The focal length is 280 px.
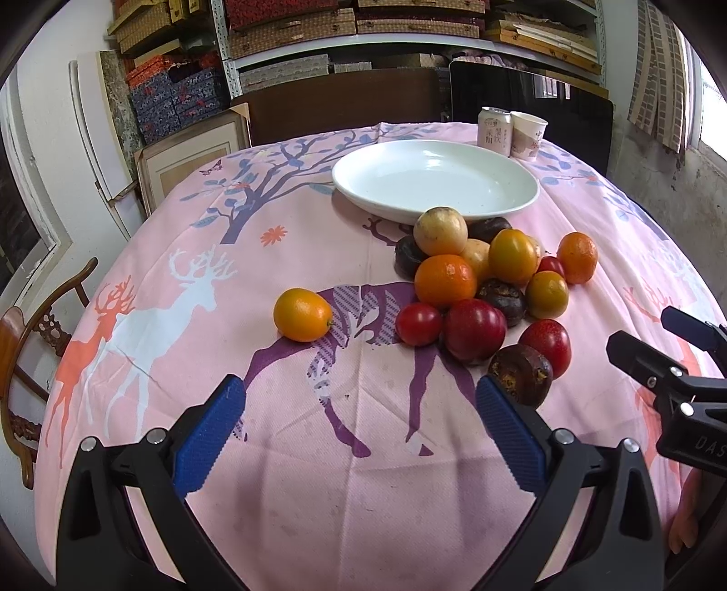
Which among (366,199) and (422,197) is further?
(422,197)

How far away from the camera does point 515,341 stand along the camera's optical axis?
0.575ft

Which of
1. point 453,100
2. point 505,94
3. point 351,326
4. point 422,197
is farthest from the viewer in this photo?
point 505,94

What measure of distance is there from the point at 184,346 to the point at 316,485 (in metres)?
0.153

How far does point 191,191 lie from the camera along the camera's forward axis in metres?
0.439

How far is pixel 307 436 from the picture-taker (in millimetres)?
148

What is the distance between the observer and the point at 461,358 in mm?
159

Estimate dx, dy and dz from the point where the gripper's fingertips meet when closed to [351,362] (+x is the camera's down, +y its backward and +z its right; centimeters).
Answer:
(0.6, -5.0, -0.5)

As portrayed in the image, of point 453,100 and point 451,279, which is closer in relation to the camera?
point 451,279

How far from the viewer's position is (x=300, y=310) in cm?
17.8

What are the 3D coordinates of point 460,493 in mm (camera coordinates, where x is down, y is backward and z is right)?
(102, -115, 53)

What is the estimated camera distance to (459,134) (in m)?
0.503

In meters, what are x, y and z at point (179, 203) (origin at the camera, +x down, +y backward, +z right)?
(-0.170, -0.401, -0.319)

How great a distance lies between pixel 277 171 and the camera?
42.0cm

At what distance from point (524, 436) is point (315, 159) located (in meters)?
0.499

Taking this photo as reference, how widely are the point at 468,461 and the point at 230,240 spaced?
316 millimetres

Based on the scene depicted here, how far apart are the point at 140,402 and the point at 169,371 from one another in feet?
0.125

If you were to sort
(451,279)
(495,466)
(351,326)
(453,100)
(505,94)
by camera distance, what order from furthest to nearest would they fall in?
(505,94) → (453,100) → (351,326) → (451,279) → (495,466)

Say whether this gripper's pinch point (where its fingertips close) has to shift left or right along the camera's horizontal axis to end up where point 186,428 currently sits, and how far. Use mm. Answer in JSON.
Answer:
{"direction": "left", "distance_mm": 53}

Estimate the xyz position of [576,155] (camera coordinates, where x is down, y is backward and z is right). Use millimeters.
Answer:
(-718, -931, 1081)

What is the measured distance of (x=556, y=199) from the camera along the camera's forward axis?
0.300 m

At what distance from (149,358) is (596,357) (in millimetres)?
360

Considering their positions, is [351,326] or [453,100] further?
[453,100]

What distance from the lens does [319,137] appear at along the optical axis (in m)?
0.538

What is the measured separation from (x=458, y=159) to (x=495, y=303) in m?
0.300

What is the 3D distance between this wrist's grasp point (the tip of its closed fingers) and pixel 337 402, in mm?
44

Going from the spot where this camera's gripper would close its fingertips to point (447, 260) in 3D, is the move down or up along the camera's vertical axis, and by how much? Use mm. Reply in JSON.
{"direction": "up", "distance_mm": 61}
